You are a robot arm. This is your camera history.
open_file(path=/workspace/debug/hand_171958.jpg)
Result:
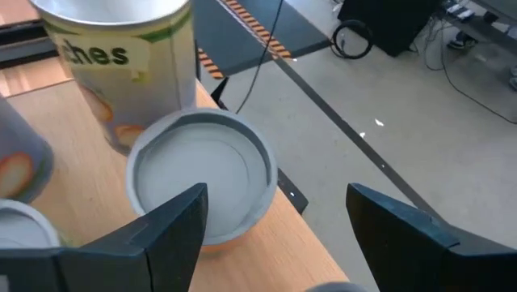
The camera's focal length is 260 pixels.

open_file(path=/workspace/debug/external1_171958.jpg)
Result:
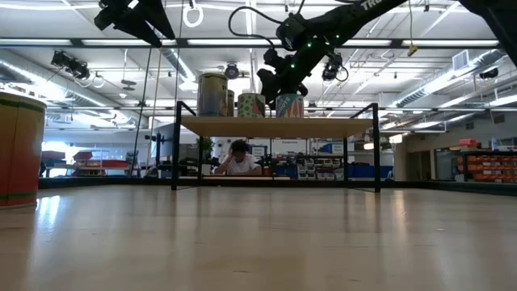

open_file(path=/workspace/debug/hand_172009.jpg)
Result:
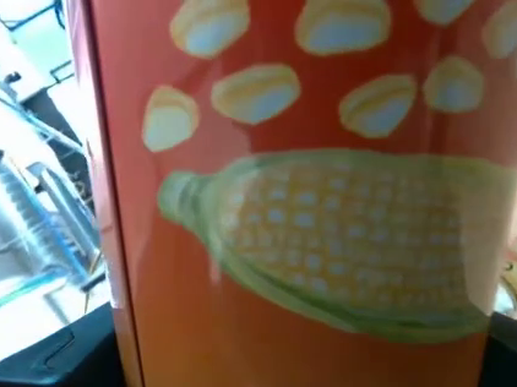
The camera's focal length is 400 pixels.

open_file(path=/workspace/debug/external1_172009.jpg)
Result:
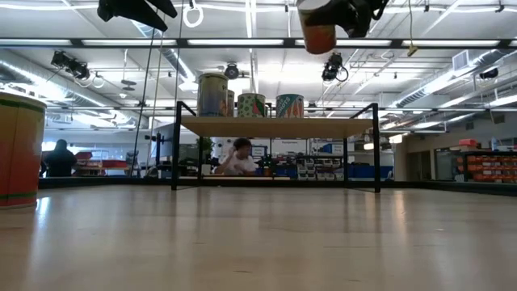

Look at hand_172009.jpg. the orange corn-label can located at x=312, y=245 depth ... 0.058m
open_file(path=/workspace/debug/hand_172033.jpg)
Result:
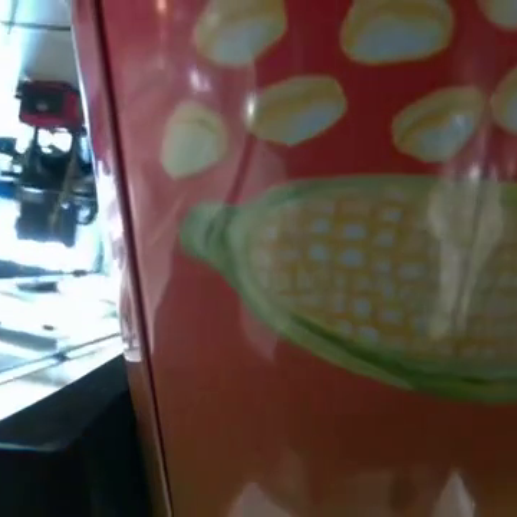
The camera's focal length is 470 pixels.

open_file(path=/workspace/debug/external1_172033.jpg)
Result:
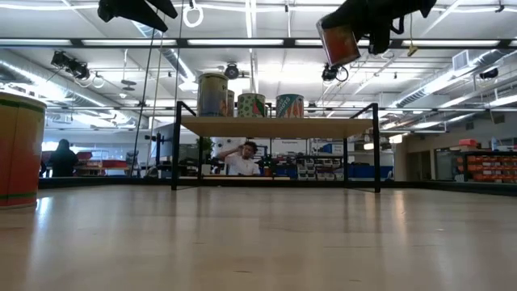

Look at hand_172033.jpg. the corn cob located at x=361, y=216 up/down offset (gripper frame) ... 0.041m up
